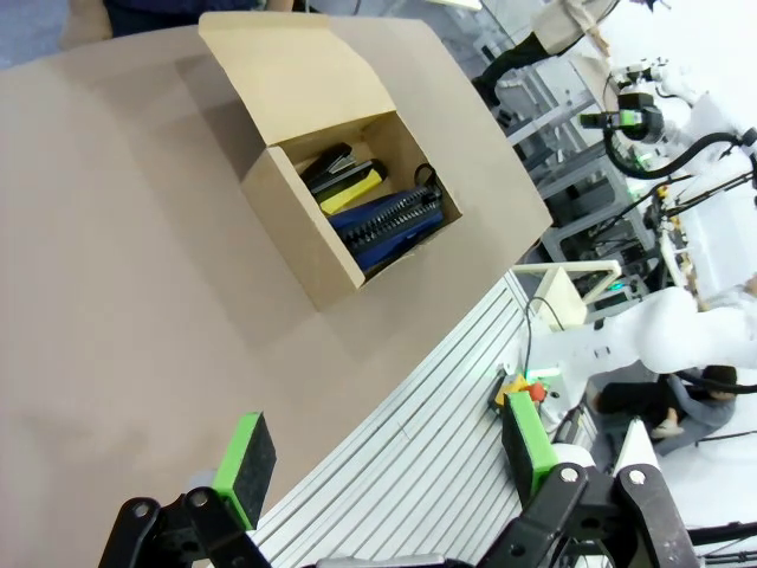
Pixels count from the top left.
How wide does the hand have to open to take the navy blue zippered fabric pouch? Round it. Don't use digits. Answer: seven centimetres
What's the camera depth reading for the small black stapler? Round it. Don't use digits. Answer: fifty-six centimetres
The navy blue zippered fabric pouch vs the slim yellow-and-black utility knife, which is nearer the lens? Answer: the navy blue zippered fabric pouch
